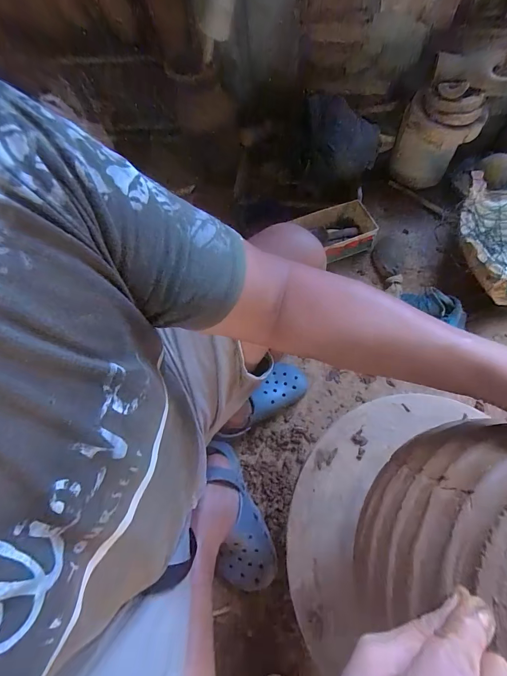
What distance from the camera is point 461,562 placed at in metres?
0.217

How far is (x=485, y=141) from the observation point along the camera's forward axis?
929mm

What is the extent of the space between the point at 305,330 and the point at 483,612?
21.7cm

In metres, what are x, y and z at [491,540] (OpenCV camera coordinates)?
(0.150, 0.124, 0.206)

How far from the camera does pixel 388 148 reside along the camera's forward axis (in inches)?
36.16

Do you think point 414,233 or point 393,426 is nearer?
point 393,426

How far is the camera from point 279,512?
722mm

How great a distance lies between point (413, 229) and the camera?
917 millimetres

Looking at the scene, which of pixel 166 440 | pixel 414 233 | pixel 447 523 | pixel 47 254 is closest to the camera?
pixel 47 254

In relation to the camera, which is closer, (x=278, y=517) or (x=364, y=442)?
(x=364, y=442)

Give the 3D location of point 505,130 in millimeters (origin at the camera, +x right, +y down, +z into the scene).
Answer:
(768, -633, 864)

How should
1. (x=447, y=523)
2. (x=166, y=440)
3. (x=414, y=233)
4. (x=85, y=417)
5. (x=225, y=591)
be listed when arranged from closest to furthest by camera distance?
(x=85, y=417) < (x=447, y=523) < (x=166, y=440) < (x=225, y=591) < (x=414, y=233)

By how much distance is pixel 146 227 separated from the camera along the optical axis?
217mm

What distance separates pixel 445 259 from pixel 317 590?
2.672ft

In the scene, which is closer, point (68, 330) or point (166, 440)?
point (68, 330)

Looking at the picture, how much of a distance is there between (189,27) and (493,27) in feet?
2.537

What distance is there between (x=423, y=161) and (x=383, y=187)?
6.30 inches

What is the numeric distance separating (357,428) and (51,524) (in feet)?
1.336

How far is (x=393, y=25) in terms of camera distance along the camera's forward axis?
721 millimetres

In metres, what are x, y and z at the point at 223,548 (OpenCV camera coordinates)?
(-0.047, 0.384, 0.668)

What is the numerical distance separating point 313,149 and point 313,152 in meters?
0.011

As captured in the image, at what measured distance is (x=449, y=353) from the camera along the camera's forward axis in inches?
10.48

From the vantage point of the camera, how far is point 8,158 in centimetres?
16.0
